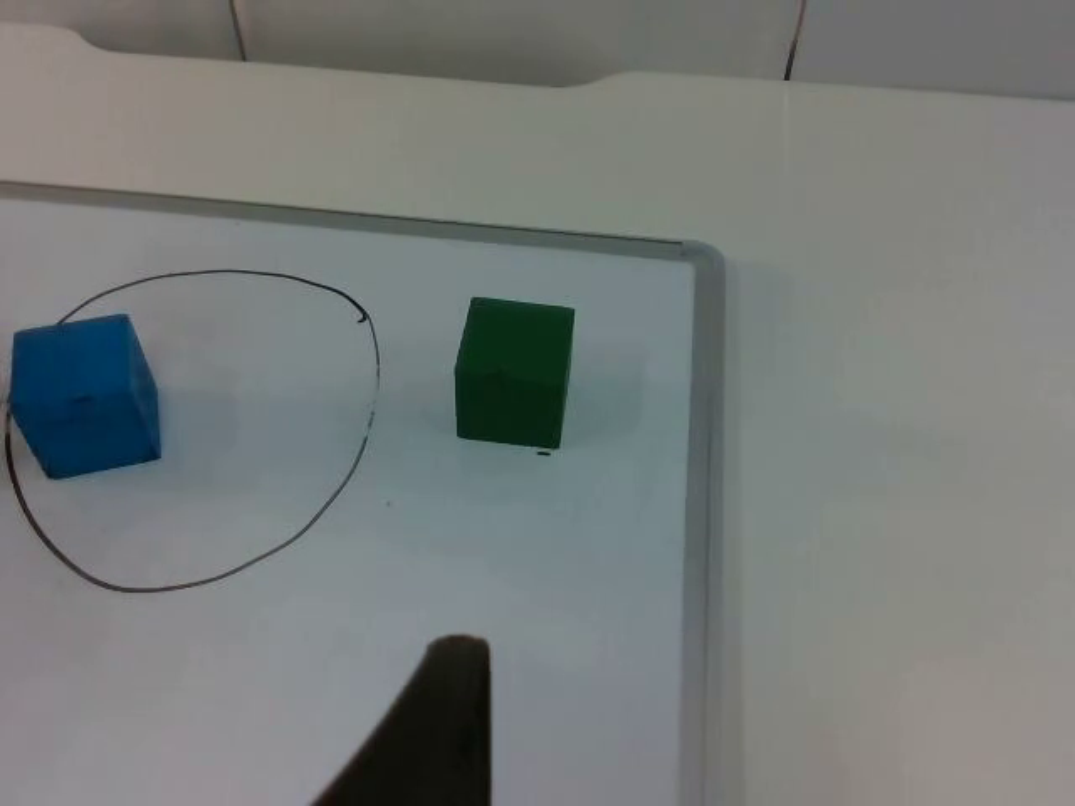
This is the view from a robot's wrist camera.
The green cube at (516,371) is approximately 5.0 centimeters in width.
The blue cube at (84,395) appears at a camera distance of 43.2 centimeters.
